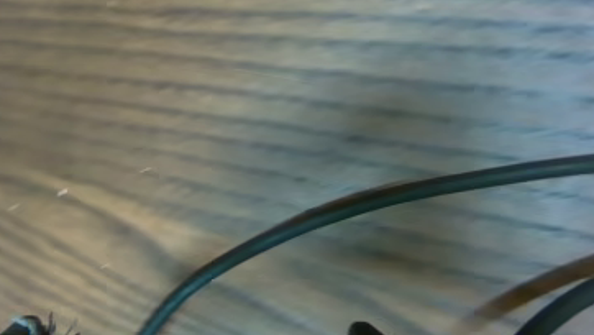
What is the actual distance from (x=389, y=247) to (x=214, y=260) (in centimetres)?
4.6

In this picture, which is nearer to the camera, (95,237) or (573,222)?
(573,222)

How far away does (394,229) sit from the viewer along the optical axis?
137mm

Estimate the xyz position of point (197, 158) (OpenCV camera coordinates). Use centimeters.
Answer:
(-2.8, -0.3, 14.6)

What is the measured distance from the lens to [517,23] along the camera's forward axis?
0.432 feet

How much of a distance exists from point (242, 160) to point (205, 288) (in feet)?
0.121

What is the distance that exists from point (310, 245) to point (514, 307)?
0.157 ft

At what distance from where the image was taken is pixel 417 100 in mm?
136

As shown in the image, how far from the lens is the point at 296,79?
0.463ft

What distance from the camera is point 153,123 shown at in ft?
0.488

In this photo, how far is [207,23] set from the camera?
5.74 inches

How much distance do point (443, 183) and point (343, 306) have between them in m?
0.039

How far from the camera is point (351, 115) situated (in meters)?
0.138

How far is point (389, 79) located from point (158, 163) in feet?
0.218

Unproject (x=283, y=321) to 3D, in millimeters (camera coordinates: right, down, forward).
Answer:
(-4, 40, 142)

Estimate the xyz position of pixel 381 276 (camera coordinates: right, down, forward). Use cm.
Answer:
(2.0, 2.7, 13.7)

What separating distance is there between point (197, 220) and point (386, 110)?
0.190 ft

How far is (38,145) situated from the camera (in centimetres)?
15.7

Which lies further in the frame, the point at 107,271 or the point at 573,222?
the point at 107,271

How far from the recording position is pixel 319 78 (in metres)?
0.140
